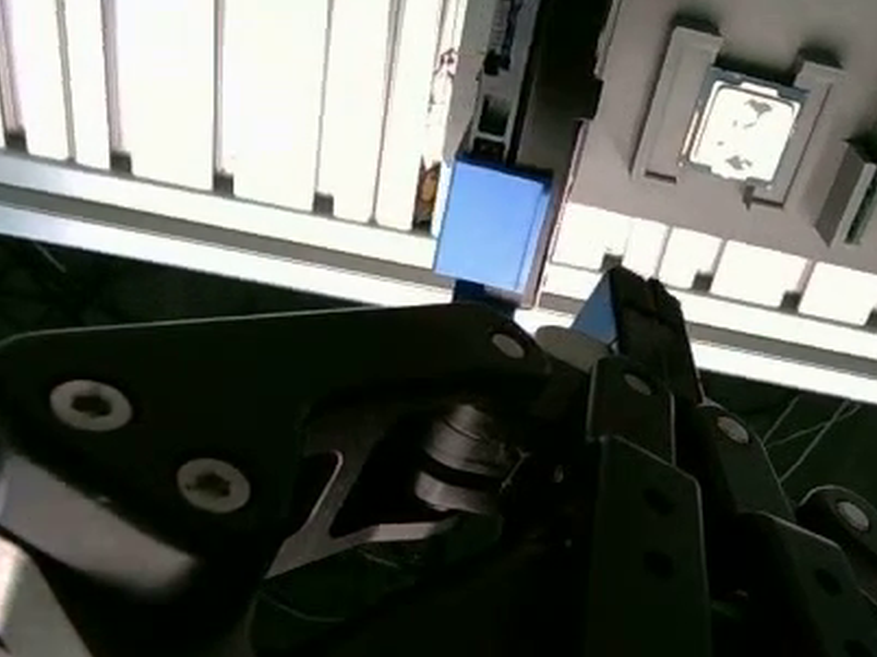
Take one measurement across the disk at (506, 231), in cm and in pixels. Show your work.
True span ≈ 2.2 cm
Edge pixels: (442, 219), (542, 239)
Span in pixels = √((542 - 442)² + (239 - 219)²) = 102 px
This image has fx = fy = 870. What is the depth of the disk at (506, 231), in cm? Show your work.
Distance = focal length · true span / span in pixels = 870 · 2.2 / 102 = 18.8 cm
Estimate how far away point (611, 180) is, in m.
0.334
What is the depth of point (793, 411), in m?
1.420
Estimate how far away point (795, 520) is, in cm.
11.5
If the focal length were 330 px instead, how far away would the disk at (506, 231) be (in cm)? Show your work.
Distance = focal length · true span / span in pixels = 330 · 2.2 / 102 = 7.1 cm
